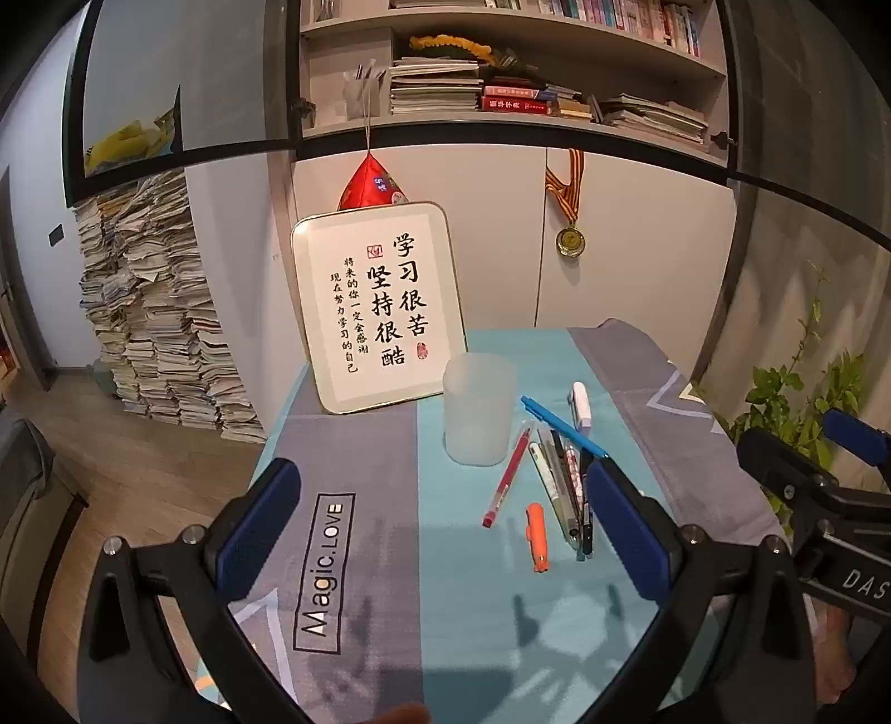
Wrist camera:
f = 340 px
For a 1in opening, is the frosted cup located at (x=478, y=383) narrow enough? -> nope
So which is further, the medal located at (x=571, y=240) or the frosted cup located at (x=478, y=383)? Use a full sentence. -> From the camera's viewpoint, the farther of the medal located at (x=571, y=240) and the frosted cup located at (x=478, y=383) is the medal.
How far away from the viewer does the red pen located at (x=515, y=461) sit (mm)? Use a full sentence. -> Seen from the camera, the red pen located at (x=515, y=461) lies at a depth of 335mm.
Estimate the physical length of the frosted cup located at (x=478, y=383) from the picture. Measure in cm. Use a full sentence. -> Lengthwise, the frosted cup located at (x=478, y=383) comes in at around 11.1cm.
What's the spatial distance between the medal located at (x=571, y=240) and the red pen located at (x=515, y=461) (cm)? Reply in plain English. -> Straight-line distance, the medal located at (x=571, y=240) to the red pen located at (x=515, y=461): 50.5cm.
